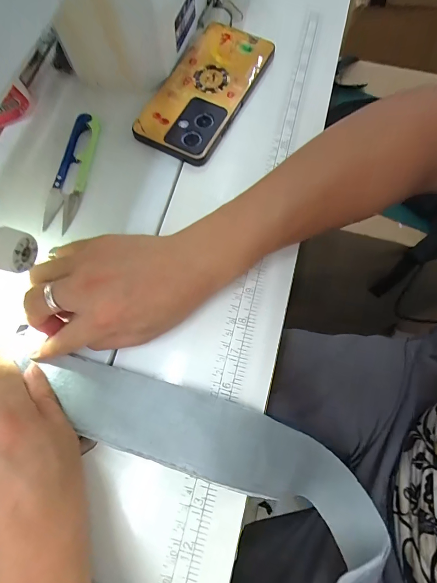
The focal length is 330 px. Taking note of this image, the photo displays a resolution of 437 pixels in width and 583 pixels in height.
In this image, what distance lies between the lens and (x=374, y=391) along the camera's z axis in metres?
0.390

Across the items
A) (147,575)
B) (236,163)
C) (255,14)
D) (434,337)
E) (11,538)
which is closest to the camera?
(11,538)

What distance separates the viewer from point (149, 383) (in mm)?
237

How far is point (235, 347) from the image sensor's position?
25.4cm

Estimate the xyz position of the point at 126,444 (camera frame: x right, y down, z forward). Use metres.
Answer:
(-0.062, 0.103, 0.222)

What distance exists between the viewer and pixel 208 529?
0.217 m

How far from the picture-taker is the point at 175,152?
0.973ft

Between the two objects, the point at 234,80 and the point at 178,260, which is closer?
the point at 178,260

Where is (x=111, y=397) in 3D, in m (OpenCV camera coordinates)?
(-0.076, 0.075, 0.234)

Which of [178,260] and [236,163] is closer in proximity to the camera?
[178,260]

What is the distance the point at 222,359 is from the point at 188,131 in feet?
0.675

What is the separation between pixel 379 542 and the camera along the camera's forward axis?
0.299 metres

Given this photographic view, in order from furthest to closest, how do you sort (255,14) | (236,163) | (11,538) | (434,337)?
(434,337), (255,14), (236,163), (11,538)

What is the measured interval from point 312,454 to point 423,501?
4.33 inches

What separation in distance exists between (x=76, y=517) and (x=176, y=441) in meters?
0.067

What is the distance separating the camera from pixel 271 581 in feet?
1.156

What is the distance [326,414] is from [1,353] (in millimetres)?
346

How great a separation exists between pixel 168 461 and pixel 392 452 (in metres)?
0.282

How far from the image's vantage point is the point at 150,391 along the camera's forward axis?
0.234m

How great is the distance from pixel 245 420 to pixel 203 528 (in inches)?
2.90

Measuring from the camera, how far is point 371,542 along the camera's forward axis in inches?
11.87

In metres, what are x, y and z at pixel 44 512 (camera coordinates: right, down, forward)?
(-0.092, 0.117, 0.174)

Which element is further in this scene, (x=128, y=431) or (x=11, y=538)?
(x=128, y=431)
